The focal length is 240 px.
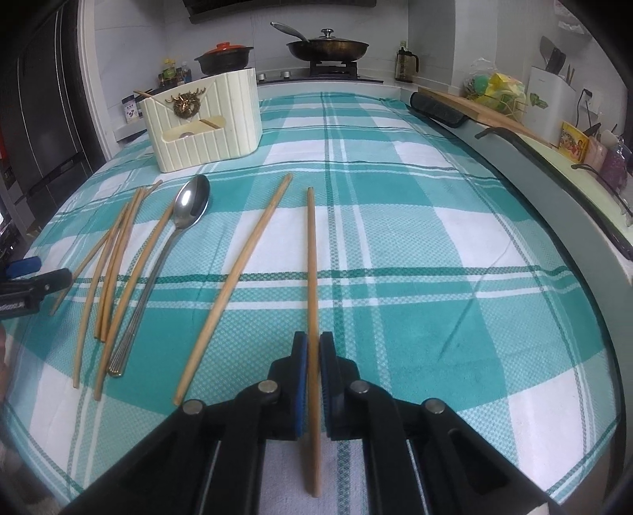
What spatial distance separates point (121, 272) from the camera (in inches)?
6.59

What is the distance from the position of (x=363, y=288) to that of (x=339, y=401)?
9.3 centimetres

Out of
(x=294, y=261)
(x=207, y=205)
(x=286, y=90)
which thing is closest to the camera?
(x=294, y=261)

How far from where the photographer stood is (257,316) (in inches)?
5.58

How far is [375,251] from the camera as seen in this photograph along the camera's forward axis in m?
0.172

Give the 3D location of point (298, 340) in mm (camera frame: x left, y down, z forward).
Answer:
(6, 30, 107)

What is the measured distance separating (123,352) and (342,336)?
145mm

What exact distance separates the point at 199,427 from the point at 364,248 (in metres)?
0.153

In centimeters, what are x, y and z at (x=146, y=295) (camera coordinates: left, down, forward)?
(12.6, 1.6, 15.3)

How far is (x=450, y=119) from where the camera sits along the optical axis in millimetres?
342

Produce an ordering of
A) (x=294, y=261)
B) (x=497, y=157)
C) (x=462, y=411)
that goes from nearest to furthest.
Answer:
(x=462, y=411), (x=294, y=261), (x=497, y=157)

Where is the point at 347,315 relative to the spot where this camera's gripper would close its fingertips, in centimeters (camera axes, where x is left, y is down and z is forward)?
(-2.0, -1.2, 1.1)

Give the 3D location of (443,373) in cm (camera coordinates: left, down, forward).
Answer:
(-7.2, 5.5, 11.1)

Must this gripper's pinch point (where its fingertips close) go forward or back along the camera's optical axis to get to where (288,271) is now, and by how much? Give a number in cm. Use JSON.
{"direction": "forward", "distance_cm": 3.5}

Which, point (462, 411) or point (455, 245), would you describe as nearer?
point (462, 411)

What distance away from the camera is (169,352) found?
0.124 metres

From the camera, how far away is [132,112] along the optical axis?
23.04 inches

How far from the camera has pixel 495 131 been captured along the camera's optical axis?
9.39 inches

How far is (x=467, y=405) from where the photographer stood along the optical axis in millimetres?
97

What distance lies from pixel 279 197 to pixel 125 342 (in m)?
0.179

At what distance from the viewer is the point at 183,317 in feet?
0.462

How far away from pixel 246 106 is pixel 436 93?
429 millimetres

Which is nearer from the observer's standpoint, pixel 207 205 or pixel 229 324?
pixel 229 324

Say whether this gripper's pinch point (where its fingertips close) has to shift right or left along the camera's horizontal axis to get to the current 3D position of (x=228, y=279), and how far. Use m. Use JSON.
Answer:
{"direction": "left", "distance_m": 0.056}

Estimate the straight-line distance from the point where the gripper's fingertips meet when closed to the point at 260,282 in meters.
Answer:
0.055

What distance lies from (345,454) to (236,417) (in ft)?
0.215
